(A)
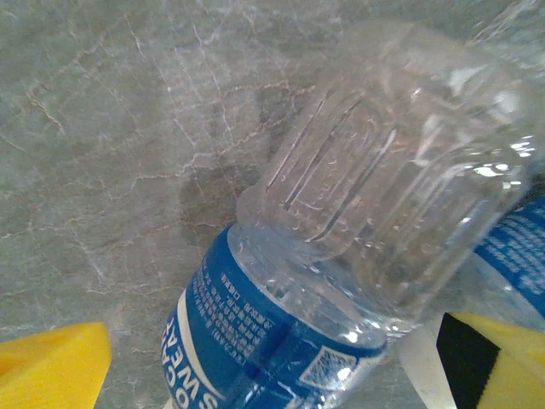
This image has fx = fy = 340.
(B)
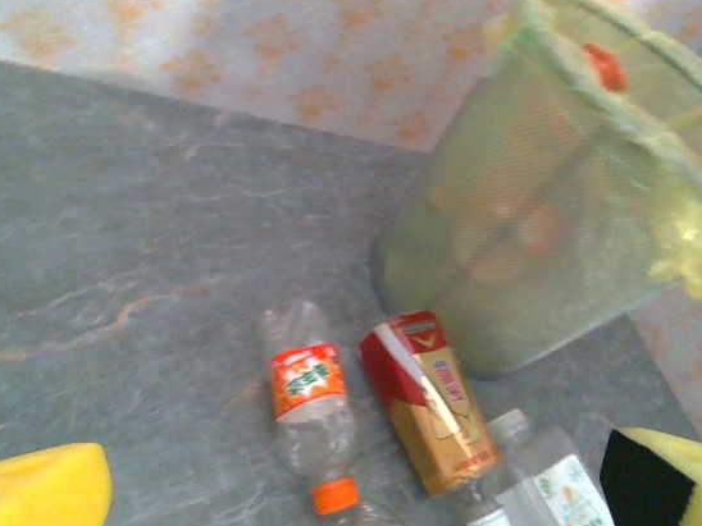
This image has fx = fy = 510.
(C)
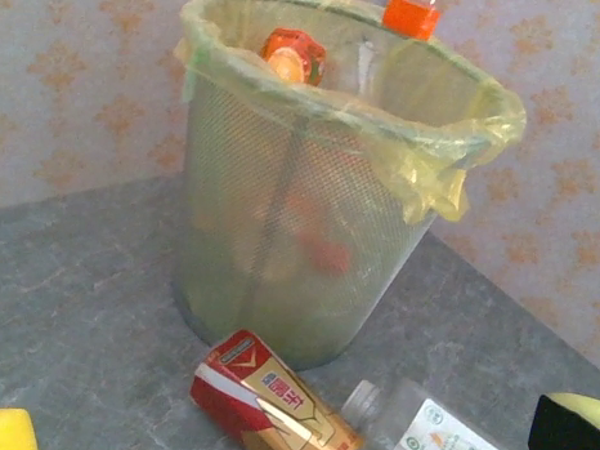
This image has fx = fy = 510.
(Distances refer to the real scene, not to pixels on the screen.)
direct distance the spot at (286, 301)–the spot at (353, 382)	14.2 centimetres
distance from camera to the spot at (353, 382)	50.7 centimetres
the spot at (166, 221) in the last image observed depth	61.5 centimetres
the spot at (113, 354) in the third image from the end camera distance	16.5 centimetres
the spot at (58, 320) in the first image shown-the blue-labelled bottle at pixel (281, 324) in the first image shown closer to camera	The blue-labelled bottle at pixel (281, 324) in the first image shown
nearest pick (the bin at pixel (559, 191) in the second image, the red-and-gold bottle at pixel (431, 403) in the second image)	The bin
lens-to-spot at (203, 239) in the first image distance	14.6 centimetres
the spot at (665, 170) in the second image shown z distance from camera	28.1 centimetres
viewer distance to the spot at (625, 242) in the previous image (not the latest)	32.7 centimetres
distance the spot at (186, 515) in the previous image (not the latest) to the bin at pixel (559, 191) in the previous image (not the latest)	32.6 centimetres
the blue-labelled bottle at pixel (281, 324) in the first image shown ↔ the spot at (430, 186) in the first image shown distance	4.7 centimetres
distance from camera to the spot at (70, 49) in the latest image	50.0 centimetres
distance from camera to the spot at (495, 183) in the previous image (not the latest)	37.4 centimetres
